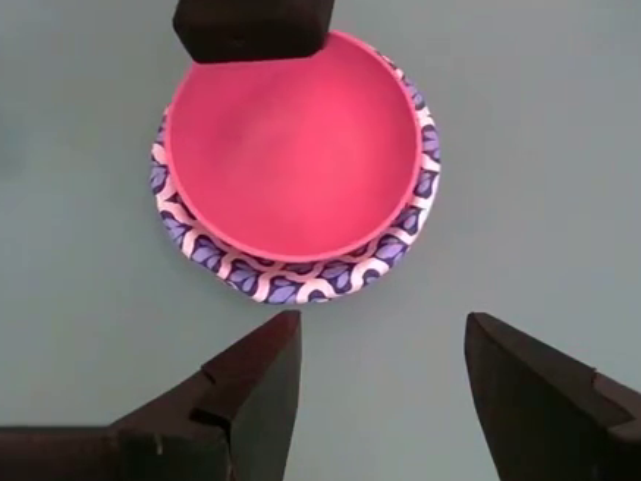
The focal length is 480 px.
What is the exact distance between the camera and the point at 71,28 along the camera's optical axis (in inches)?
14.56

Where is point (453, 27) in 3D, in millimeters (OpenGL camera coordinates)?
(110, 176, -392)

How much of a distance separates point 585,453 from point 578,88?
16.10 inches

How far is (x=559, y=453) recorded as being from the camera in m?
0.065

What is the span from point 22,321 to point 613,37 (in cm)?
51.4

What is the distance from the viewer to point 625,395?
6.4cm

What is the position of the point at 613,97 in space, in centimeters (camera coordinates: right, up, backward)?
(24.8, 12.1, -39.3)

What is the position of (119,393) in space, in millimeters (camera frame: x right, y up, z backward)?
(-134, -103, -321)

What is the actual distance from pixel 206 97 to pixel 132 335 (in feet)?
0.545

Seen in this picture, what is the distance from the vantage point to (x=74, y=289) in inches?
13.10

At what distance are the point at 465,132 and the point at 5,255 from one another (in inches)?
13.71

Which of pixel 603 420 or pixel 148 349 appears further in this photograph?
pixel 148 349

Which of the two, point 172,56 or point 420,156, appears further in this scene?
point 172,56

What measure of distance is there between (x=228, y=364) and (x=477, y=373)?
0.050 m

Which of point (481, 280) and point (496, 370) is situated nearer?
point (496, 370)

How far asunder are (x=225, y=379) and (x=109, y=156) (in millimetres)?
323

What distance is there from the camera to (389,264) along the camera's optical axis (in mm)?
307

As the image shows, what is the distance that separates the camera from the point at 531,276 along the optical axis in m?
0.360

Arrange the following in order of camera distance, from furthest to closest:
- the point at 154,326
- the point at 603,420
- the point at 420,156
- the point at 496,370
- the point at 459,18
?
the point at 459,18 > the point at 154,326 > the point at 420,156 > the point at 496,370 > the point at 603,420

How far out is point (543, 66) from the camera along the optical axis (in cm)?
39.2

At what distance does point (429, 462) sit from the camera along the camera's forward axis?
1.067 ft

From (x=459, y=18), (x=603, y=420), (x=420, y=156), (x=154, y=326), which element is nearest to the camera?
(x=603, y=420)

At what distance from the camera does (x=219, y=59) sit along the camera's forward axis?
0.195m
